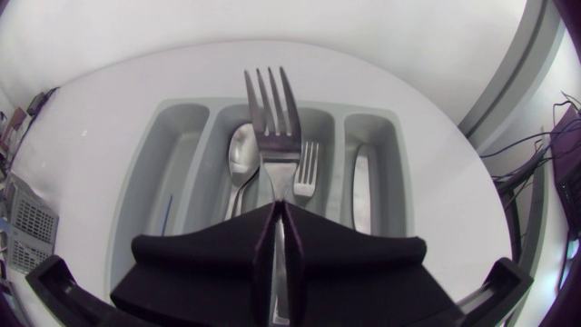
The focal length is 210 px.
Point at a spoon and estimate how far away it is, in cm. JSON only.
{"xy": [242, 151], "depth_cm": 22.3}
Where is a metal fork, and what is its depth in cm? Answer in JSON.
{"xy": [279, 140], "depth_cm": 10.9}
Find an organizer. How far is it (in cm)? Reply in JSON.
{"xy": [176, 186], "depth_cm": 22.9}
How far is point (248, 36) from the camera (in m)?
0.414
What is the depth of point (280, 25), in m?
0.384
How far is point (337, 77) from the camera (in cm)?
31.8
